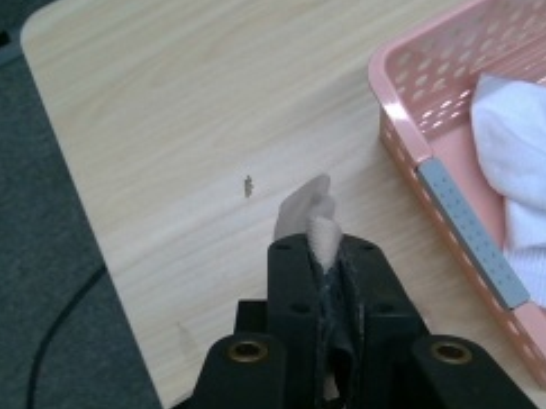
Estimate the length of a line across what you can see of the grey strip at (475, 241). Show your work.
Physical span ≈ 7.8 cm
Opposite edges: (423, 162), (518, 304)
Span in the image = √((518 - 423)² + (304 - 162)²) = 171 px
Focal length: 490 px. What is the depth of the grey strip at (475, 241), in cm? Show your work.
Distance = focal length × physical span / span in the image = 490 × 7.8 / 171 = 22.4 cm
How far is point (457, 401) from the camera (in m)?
0.06
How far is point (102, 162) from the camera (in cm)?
35.3
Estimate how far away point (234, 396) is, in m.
0.06
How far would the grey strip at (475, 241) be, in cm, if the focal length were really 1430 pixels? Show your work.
Distance = focal length × physical span / span in the image = 1430 × 7.8 / 171 = 65.2 cm
